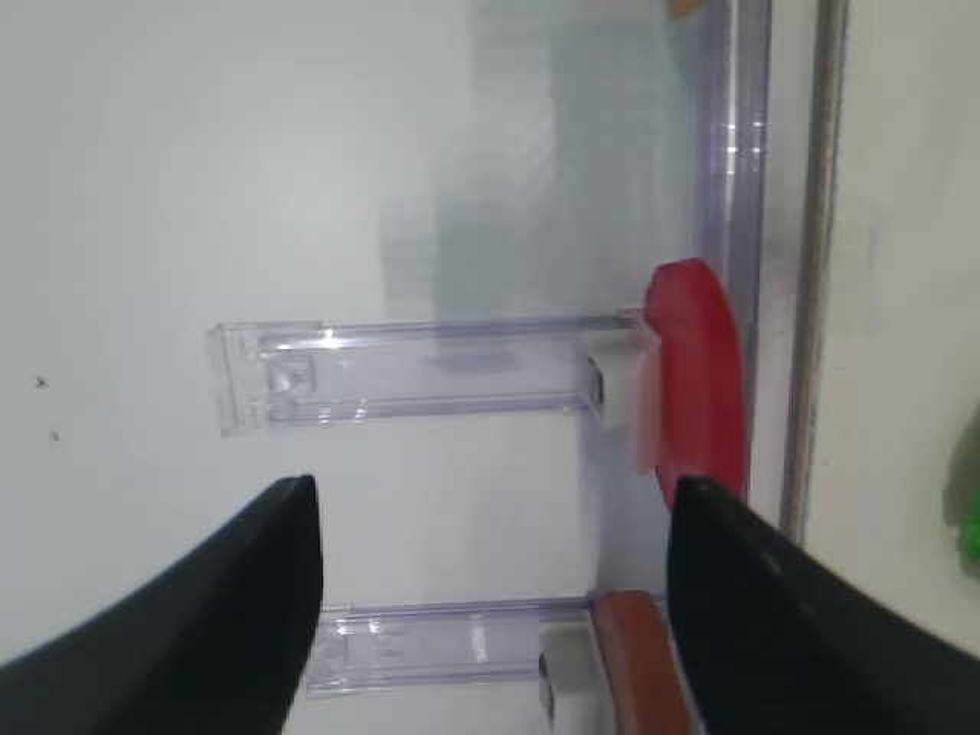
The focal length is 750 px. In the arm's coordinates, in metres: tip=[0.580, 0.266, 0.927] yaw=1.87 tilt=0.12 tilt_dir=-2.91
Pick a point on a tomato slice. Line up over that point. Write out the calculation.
Tomato slice: at (697, 375)
Going straight down, the gripper lands at: (486, 312)
Gap right in the picture ~ 0.054 m
Gap up in the picture ~ -0.002 m
Picture right, in the arm's axes = (cos(yaw), sin(yaw)) = (cos(1.87), sin(1.87)) = (-0.295, 0.956)
Picture up, in the arm's axes = (-sin(yaw), cos(yaw)) = (-0.956, -0.295)
Move = gap right * picture right + gap up * picture up = 0.054 * (-0.295, 0.956) + (-0.002) * (-0.956, -0.295) = (-0.014, 0.052) m
Goal = tip + move = (0.580, 0.266) + (-0.014, 0.052) = (0.566, 0.318) m
Distance to move = sqrt((-0.014)**2 + 0.052**2) = 0.054 m
Lined up before moving (within 0.02 m)? 0.054 >= 0.02, so no
